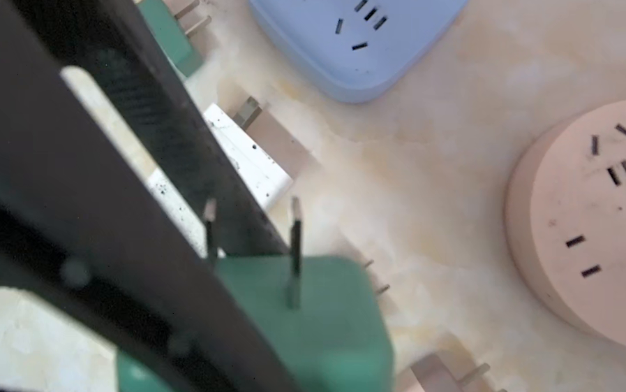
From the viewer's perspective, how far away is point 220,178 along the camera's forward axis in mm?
83

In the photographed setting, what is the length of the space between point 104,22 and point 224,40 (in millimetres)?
196

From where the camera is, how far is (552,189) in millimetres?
220

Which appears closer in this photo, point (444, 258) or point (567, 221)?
point (567, 221)

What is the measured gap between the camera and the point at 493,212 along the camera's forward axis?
0.249 m

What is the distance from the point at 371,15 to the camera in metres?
0.227

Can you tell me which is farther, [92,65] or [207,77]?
[207,77]

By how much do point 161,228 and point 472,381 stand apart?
0.229 m

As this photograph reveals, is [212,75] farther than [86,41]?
Yes

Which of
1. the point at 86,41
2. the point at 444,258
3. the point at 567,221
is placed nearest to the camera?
the point at 86,41

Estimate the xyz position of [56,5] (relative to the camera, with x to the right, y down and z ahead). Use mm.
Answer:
(-41, -28, 67)

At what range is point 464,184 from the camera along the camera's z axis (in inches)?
9.81

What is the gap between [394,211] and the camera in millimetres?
249

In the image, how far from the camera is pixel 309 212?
0.250m

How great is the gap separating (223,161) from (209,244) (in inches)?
0.58

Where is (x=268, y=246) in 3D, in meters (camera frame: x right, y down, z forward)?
(-0.009, 0.009, 0.091)

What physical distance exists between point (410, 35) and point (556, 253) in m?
0.109

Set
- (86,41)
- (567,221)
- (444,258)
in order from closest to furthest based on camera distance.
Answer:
(86,41)
(567,221)
(444,258)

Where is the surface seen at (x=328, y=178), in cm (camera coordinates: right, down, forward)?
(0.7, -0.9, 25.0)

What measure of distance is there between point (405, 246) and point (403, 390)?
62 millimetres

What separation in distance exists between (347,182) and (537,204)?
0.281 feet

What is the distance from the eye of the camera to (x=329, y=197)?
25.0cm

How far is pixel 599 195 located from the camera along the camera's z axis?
0.720 feet
